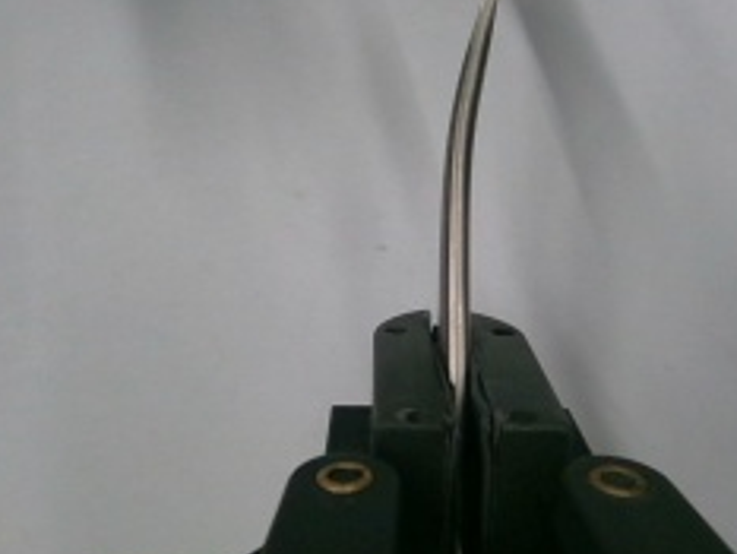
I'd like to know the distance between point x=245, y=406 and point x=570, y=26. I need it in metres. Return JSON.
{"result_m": 0.109}
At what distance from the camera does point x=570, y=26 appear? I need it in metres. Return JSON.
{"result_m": 0.156}
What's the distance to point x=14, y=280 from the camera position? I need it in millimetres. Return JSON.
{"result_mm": 152}
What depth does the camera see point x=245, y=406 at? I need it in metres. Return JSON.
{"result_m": 0.133}
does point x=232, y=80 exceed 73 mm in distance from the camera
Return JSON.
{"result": true}
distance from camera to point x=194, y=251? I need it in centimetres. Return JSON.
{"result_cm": 14.8}
